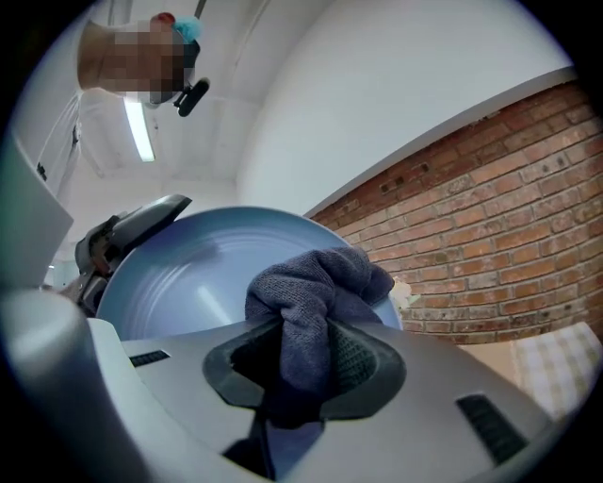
**Range to the cloth at (x=316, y=292)?**
9.1 cm

**Next, the distance between the cloth at (x=316, y=292) and point (x=171, y=246).**
14.5 cm

**Estimate the distance from the camera to point (x=209, y=149).**
224.3 cm

**How far into the scene is point (x=234, y=158), counting from the camera?**
269.3 cm

**What's the range from the camera to point (x=317, y=297)?**
9.0 cm

**What is the Euclidean distance between point (x=234, y=158) and point (x=269, y=127)?**
181.6 cm

**Looking at this photo, what's the depth of point (x=218, y=159)?**
259.1 cm

**What distance separates point (x=209, y=149) from point (x=427, y=305)?**
364.8 cm

